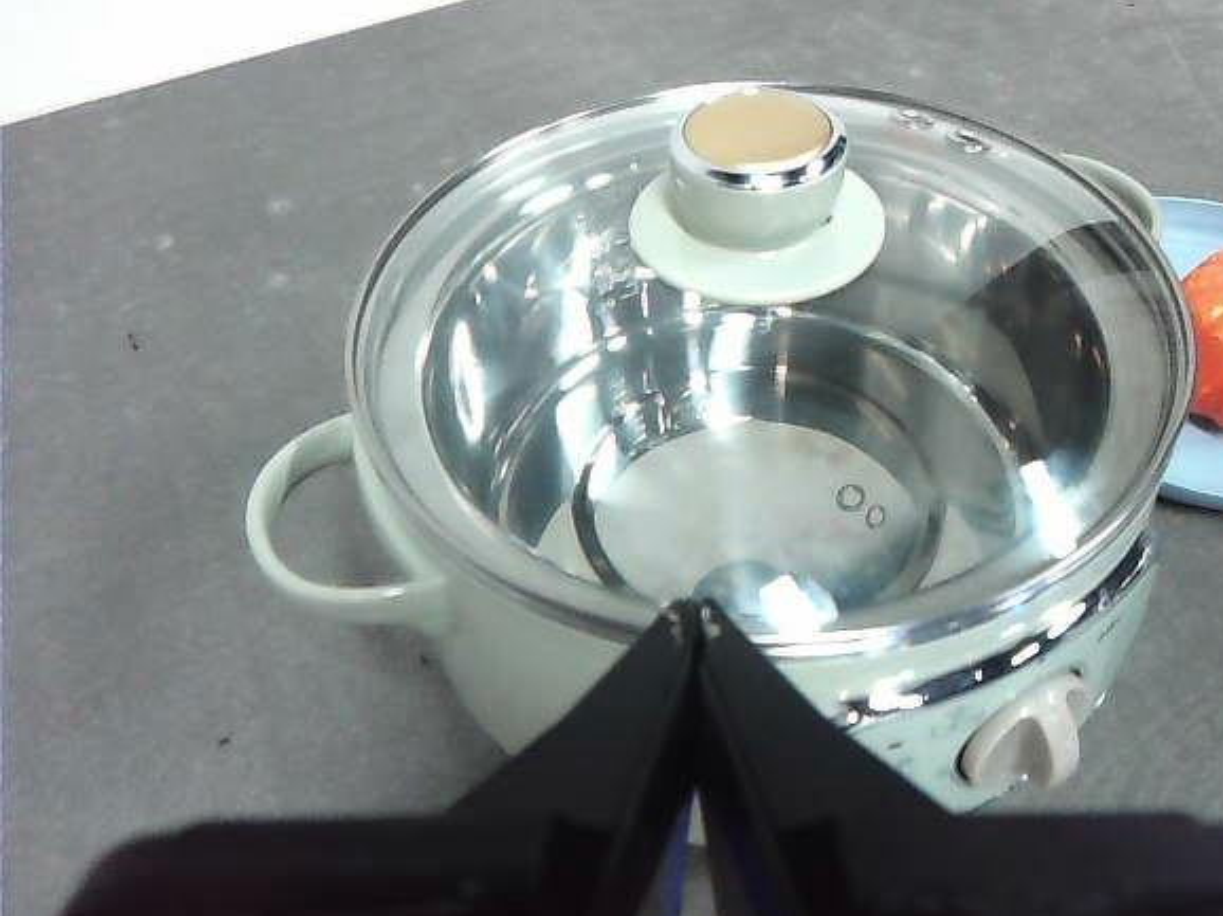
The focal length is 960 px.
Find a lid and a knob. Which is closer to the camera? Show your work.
Lid: pixel (614, 402), depth ≈ 38.4 cm
Knob: pixel (1027, 741), depth ≈ 24.1 cm
Compare the depths: 24.1 < 38.4
Closer: knob
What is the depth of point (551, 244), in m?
0.35
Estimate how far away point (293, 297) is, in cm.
52.0
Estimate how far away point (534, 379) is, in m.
0.36
